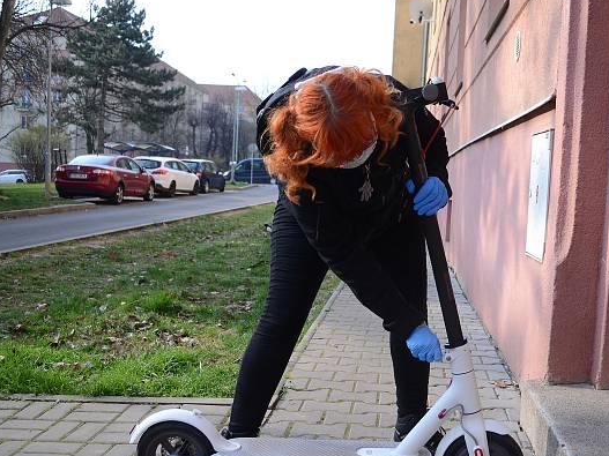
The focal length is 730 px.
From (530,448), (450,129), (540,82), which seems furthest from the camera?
(450,129)

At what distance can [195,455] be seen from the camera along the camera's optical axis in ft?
9.18

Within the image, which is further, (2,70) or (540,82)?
(2,70)

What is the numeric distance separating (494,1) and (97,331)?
4091 mm

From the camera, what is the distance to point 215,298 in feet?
24.0

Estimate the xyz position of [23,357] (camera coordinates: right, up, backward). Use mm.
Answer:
(-1761, -816, -4747)

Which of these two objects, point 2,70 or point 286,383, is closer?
point 286,383

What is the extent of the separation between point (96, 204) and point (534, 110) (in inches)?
807

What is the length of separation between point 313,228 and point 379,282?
11.9 inches

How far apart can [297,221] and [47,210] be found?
58.0ft

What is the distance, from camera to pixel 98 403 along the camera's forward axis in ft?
13.0

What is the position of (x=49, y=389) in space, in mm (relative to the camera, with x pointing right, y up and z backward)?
(-1408, -897, -4162)

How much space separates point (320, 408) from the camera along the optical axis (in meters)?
3.81

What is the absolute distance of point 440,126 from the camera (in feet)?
9.48

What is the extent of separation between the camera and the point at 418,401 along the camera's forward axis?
3.03m

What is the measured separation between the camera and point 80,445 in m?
3.38

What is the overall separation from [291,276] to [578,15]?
5.56 ft

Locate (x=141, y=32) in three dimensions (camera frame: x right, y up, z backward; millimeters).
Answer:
(-12514, 15088, -57731)

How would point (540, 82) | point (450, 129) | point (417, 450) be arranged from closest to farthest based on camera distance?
point (417, 450), point (540, 82), point (450, 129)

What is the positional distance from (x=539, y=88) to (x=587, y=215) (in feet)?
3.11

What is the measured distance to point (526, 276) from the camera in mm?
3966

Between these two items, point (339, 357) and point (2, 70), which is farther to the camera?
point (2, 70)

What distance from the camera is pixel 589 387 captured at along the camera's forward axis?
10.4 feet
